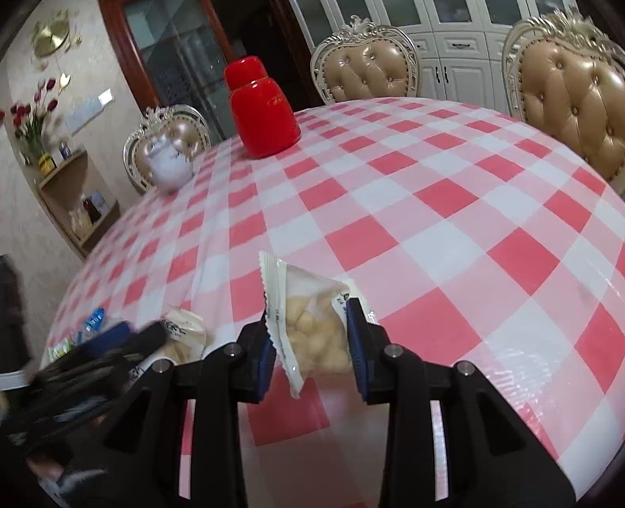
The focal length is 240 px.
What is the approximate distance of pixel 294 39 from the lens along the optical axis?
4.597 feet

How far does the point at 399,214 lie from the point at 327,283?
143 millimetres

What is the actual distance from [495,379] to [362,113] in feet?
1.968

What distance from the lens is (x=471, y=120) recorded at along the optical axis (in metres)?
0.335

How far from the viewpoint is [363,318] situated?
0.100 metres

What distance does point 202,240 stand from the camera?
1.100 feet

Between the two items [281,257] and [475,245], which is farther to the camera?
[281,257]

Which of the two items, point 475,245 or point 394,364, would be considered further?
point 475,245

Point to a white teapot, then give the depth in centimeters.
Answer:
(168,165), 51.5 centimeters

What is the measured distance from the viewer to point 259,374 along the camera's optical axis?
2.89 inches

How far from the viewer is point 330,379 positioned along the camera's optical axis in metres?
0.145

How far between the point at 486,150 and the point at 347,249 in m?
0.257

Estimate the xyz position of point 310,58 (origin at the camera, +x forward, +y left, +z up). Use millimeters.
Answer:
(1522, 19, 1602)

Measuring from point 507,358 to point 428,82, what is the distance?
1817 mm

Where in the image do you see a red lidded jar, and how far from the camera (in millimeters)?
(263,111), 426 millimeters

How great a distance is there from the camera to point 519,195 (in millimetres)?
184

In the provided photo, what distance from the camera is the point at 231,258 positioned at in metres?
0.277

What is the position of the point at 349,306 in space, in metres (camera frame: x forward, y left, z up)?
(0.110, -0.017, -0.024)

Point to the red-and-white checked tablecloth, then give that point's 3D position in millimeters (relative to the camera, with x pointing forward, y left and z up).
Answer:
[449, 217], at (204, -130, 34)

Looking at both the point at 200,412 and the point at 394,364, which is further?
the point at 394,364
